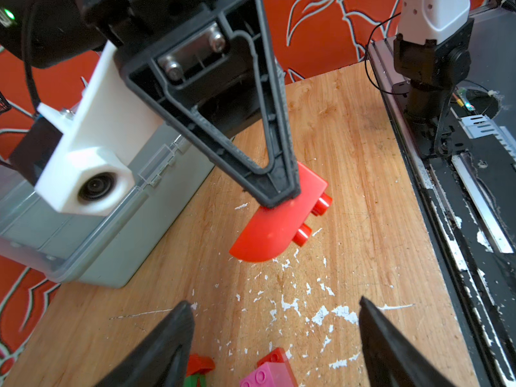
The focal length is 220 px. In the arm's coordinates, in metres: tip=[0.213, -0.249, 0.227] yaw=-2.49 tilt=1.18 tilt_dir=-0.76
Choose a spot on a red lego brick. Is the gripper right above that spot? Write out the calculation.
Red lego brick: pixel (276, 228)
Where the gripper would land: (337, 351)
Offset right in the image: about 0.009 m, ignoring height (the point only appears left of the landing spot because of the viewpoint)
Offset up in the image: about 0.027 m
Image right, in the arm's axes = (cos(yaw), sin(yaw)) = (cos(-2.49), sin(-2.49)) = (-0.795, -0.606)
Image up, in the arm's axes = (-sin(yaw), cos(yaw)) = (0.606, -0.795)
Move = offset right * image right + offset up * image up = 0.009 * (-0.795, -0.606) + 0.027 * (0.606, -0.795) = (0.009, -0.027) m
Target = tip + move = (0.213, -0.249) + (0.009, -0.027) = (0.222, -0.276) m
Distance to move = sqrt(0.009^2 + (-0.027)^2) = 0.028 m
Lined up (within 0.02 m)? 0.028 >= 0.02, so no
